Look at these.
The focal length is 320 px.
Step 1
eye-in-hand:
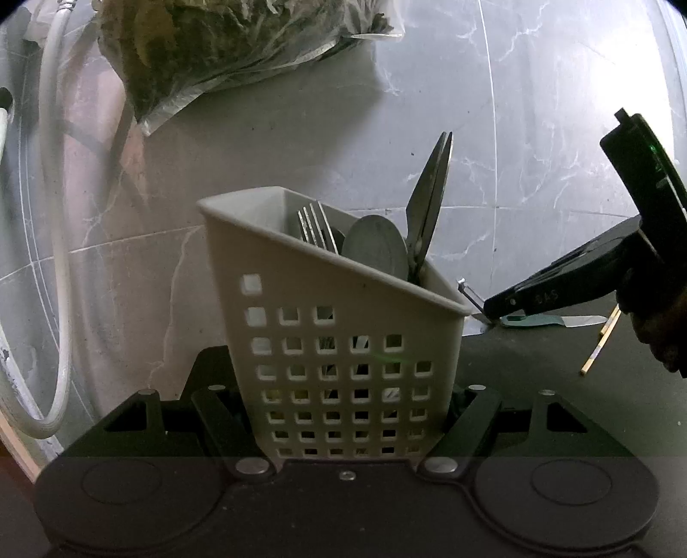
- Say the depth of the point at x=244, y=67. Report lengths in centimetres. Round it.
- 18 cm
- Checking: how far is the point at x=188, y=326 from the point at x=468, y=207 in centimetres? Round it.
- 36 cm
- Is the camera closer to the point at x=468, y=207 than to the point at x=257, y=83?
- No
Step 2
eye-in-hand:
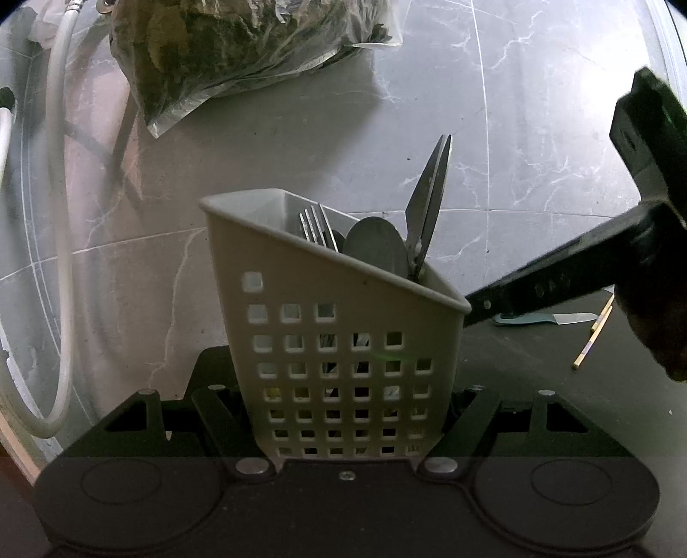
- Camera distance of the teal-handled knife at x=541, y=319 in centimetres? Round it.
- 39 cm
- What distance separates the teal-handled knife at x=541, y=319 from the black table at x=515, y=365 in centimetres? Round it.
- 13 cm
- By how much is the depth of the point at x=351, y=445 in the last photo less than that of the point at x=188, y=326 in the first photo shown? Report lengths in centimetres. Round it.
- 24 cm
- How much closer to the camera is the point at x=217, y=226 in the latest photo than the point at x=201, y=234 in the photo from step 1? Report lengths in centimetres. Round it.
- 23 cm
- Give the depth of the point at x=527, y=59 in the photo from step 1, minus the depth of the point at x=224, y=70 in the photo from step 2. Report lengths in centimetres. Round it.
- 13 cm
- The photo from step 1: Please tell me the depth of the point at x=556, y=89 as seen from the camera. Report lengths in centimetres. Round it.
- 33 cm
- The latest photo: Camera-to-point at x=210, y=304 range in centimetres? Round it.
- 34 cm
